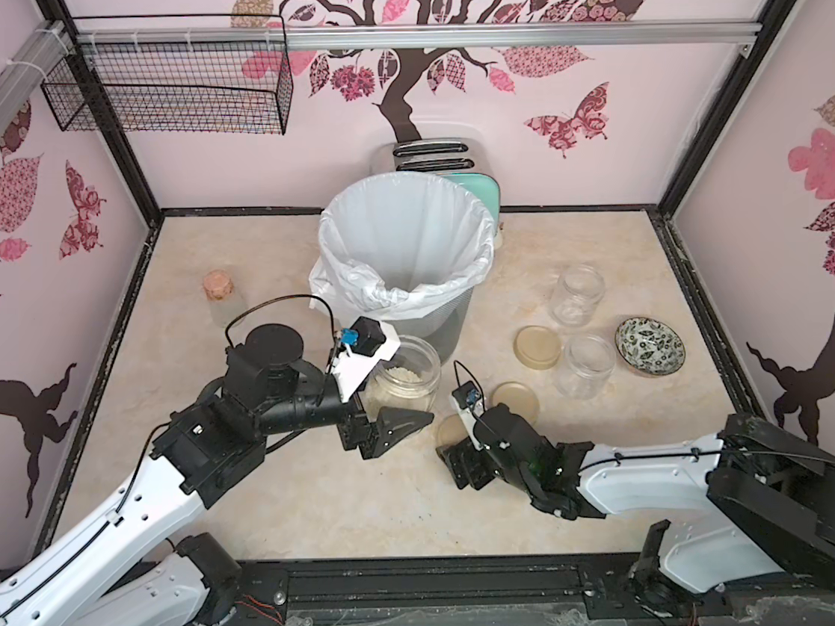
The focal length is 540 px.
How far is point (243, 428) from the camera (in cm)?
54.2
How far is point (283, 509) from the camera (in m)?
0.835
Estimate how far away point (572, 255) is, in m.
1.166
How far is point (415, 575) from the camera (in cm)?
78.3
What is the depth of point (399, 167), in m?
1.075
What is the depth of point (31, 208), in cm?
85.8
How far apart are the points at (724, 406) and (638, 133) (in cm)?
57.2
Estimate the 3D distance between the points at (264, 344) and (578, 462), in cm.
40.0
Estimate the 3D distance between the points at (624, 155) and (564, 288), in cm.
42.1
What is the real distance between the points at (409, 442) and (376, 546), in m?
0.165
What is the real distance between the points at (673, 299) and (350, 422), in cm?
80.2
